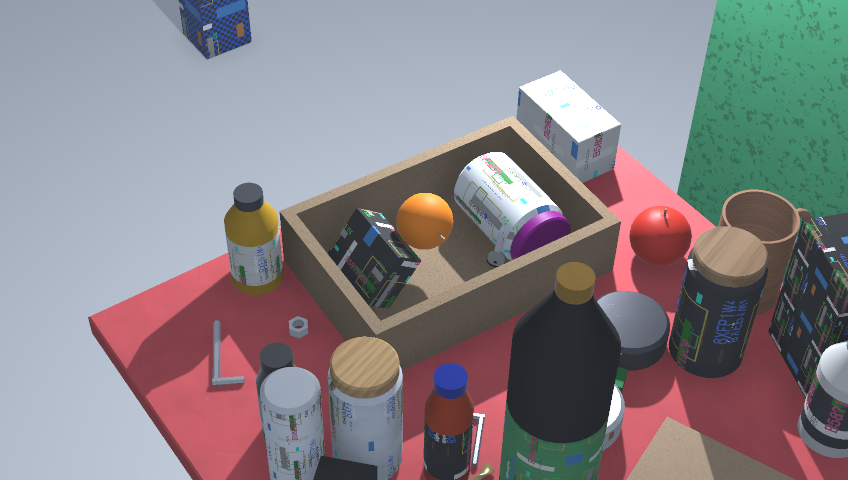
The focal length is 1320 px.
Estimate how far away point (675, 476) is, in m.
1.228
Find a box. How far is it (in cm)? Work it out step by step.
Position in the image: (569, 125)
Opposite edges: (529, 83), (614, 166)
Size in pixels = sqrt((614 - 529)^2 + (166 - 83)^2) = 119 px
Real size ≈ 14.0 cm
Distance = focal length * real size / size in pixels = 1320 * 14.0 / 119 = 155.3 cm
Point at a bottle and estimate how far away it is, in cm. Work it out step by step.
Position in the image: (560, 383)
Opposite edges: (509, 368), (615, 378)
Size in pixels = sqrt((615 - 509)^2 + (378 - 368)^2) = 106 px
Real size ≈ 8.6 cm
Distance = focal length * real size / size in pixels = 1320 * 8.6 / 106 = 107.1 cm
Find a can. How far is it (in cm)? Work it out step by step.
Position in the image: (637, 327)
Opposite edges: (626, 291), (651, 365)
Size in pixels = sqrt((651 - 626)^2 + (365 - 291)^2) = 78 px
Real size ≈ 8.3 cm
Distance = focal length * real size / size in pixels = 1320 * 8.3 / 78 = 140.5 cm
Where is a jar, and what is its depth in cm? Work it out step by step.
Position in the image: (508, 205)
Opposite edges: (469, 163), (544, 245)
Size in pixels = sqrt((544 - 469)^2 + (245 - 163)^2) = 111 px
Real size ≈ 12.6 cm
Distance = focal length * real size / size in pixels = 1320 * 12.6 / 111 = 149.8 cm
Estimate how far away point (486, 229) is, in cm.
142.6
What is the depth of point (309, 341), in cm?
136.5
